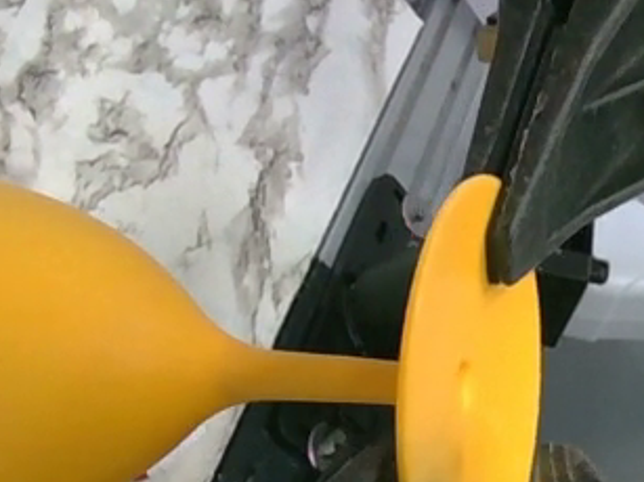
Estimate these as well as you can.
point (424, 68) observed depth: 0.659 m
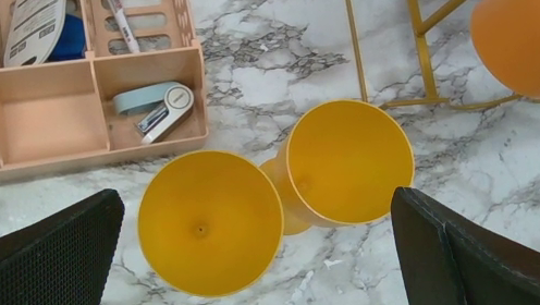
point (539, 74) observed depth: 0.297 m
